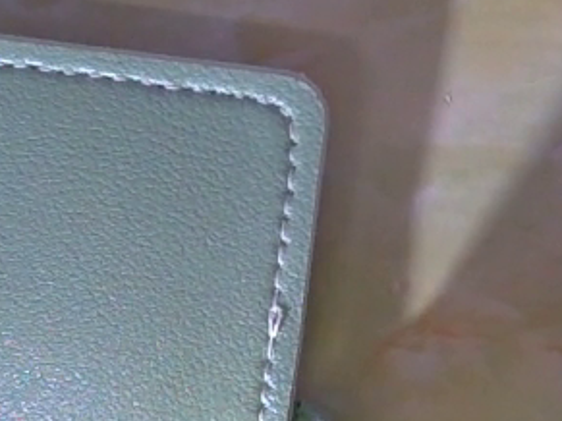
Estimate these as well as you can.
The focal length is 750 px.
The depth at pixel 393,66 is 8.5 cm.
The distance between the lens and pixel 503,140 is 8.4 cm.
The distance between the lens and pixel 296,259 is 8.9 cm.
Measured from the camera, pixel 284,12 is 8.7 cm away.
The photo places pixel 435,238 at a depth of 8.8 cm.
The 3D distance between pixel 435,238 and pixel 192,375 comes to 3.4 cm.
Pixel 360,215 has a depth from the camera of 9.0 cm.
